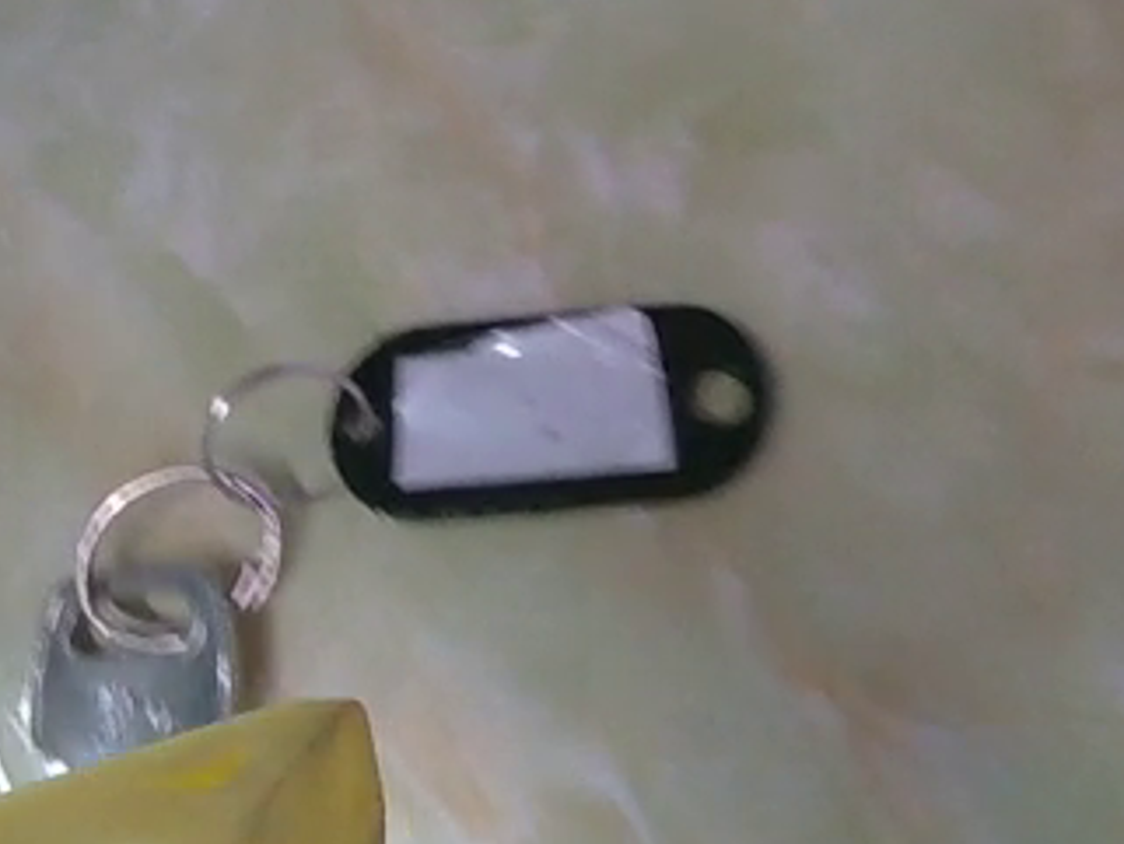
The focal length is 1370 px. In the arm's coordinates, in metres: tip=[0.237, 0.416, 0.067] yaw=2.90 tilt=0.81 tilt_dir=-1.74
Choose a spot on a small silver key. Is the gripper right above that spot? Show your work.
Small silver key: pixel (99, 702)
Where the gripper would land: (814, 756)
Error right in the image ≈ -0.077 m
Error up in the image ≈ 0.007 m
Image right, in the arm's axes = (cos(yaw), sin(yaw)) = (cos(2.90), sin(2.90)) = (-0.971, 0.239)
Image up, in the arm's axes = (-sin(yaw), cos(yaw)) = (-0.239, -0.971)
Move = error right * image right + error up * image up = -0.077 * (-0.971, 0.239) + 0.007 * (-0.239, -0.971) = (0.073, -0.025) m
Target = tip + move = (0.237, 0.416) + (0.073, -0.025) = (0.310, 0.391) m
Length of the move = sqrt(0.073^2 + (-0.025)^2) = 0.077 m
Lined up (within 0.02 m)? 0.077 >= 0.02, so no
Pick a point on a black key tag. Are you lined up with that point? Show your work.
Black key tag: pixel (621, 404)
Where the gripper would land: (814, 756)
Error right in the image ≈ -0.020 m
Error up in the image ≈ 0.037 m
Image right, in the arm's axes = (cos(yaw), sin(yaw)) = (cos(2.90), sin(2.90)) = (-0.971, 0.239)
Image up, in the arm's axes = (-sin(yaw), cos(yaw)) = (-0.239, -0.971)
Move = error right * image right + error up * image up = -0.020 * (-0.971, 0.239) + 0.037 * (-0.239, -0.971) = (0.011, -0.041) m
Target = tip + move = (0.237, 0.416) + (0.011, -0.041) = (0.248, 0.375) m
Length of the move = sqrt(0.011^2 + (-0.041)^2) = 0.042 m
Lined up (within 0.02 m)? 0.042 >= 0.02, so no
